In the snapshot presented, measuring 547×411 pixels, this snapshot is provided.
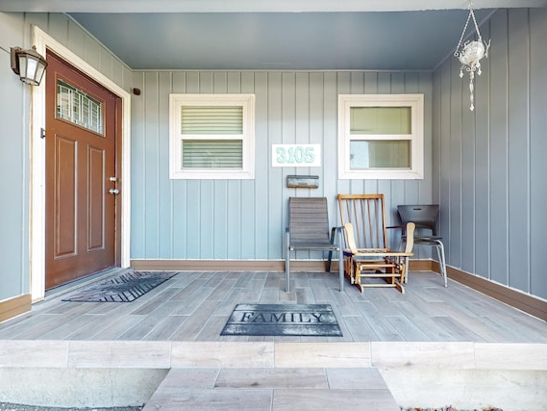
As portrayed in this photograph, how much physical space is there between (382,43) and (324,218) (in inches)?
72.2

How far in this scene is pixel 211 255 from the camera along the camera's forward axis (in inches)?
131

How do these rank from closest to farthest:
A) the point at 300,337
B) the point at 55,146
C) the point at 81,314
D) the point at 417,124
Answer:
the point at 300,337
the point at 81,314
the point at 55,146
the point at 417,124

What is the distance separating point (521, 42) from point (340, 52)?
148 cm

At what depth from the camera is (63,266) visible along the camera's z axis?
98.7 inches

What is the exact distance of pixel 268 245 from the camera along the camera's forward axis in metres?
3.31

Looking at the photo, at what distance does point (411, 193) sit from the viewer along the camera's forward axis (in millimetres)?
3264

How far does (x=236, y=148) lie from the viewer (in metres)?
3.37

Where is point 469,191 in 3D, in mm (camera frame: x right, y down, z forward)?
(1851, -136, 2567)

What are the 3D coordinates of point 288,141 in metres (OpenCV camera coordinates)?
(0.19, -0.75, 3.30)

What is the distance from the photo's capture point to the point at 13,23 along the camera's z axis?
195 cm

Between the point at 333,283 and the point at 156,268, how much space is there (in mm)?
2058

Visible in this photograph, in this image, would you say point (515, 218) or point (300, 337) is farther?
point (515, 218)

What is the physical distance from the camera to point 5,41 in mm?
1895

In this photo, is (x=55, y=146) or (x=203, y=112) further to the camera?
(x=203, y=112)

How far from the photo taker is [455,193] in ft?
9.18

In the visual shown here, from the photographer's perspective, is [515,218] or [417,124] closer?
[515,218]

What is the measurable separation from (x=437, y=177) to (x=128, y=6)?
324 cm

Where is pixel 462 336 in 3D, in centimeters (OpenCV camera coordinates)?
(107, 74, 154)

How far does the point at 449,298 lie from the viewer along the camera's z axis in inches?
87.1

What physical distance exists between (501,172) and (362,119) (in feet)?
5.11

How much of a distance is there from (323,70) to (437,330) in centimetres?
287

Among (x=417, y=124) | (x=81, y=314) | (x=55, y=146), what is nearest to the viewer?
(x=81, y=314)
